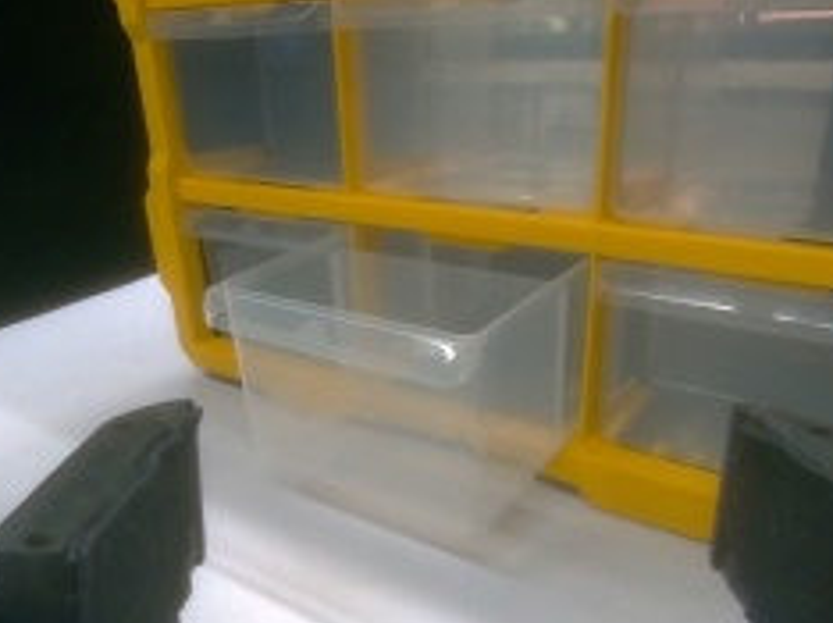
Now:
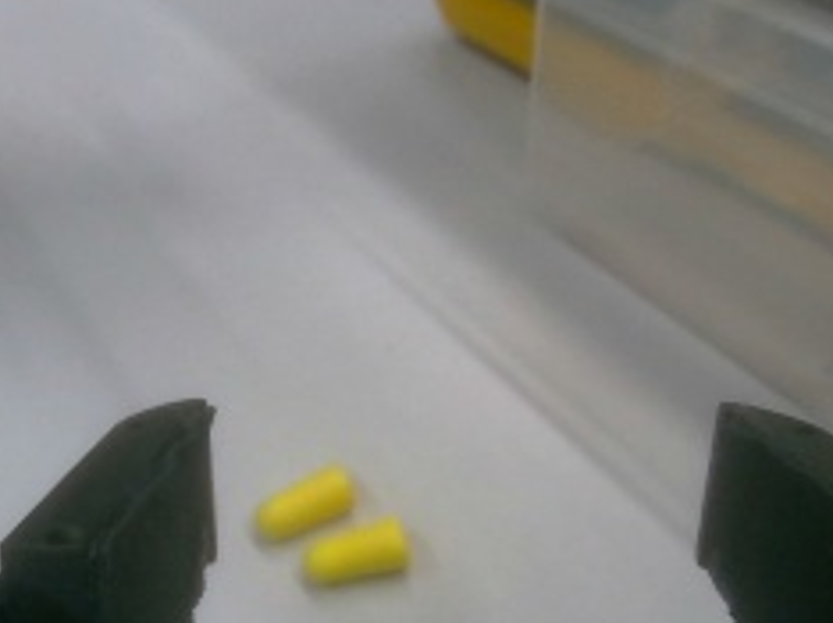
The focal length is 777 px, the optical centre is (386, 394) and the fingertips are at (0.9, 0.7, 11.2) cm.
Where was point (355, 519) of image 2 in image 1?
out of view
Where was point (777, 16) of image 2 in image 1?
[356, 321]
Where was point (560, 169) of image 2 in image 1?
[279, 440]
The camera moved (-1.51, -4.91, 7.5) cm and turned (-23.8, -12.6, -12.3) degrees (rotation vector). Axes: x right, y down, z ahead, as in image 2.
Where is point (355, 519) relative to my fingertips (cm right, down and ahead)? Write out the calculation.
Match in image 1: out of view, so can't triangulate
Depth: about 19.8 cm
Right of the camera = (x - centre x) * depth / focal length = (355 - 386) * 19.8 / 777 = -0.8 cm
Down from the camera = (y - centre y) * depth / focal length = (519 - 394) * 19.8 / 777 = 3.2 cm
From the fingertips = (right, down, depth) - fingertips = (-0.8, 3.2, 19.8) - (0.9, 0.7, 11.2) = (-1.7, 2.5, 8.6) cm
Between the fingers? no
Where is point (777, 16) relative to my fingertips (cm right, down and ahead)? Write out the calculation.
Match in image 1: (356, 321)
Lens distortion: small
With the camera's turn undone = (356, 321) rotated by (23.8, 12.6, 12.3) degrees = (596, -29)
Parallax in x = 596 - 777 = -181 px
Pixels from centre = 596 - 386 = 210 px
Depth = (focal length * move right - pixels from centre * move ahead) / parallax = (777 * (-1.51) - 210 * 7.5) / (-181) = (-1173.27 - 1575) / (-181) = -2748.27 / (-181) = 15.2 cm
Right of the camera = (x - centre x) * depth / focal length = (777 - 386) * 15.2 / 777 = 7.6 cm
Down from the camera = (y - centre y) * depth / focal length = (16 - 394) * 15.2 / 777 = -7.4 cm
From the fingertips = (right, down, depth) - fingertips = (7.6, -7.4, 15.2) - (0.9, 0.7, 11.2) = (6.7, -8.1, 4.0) cm
Between the fingers? no
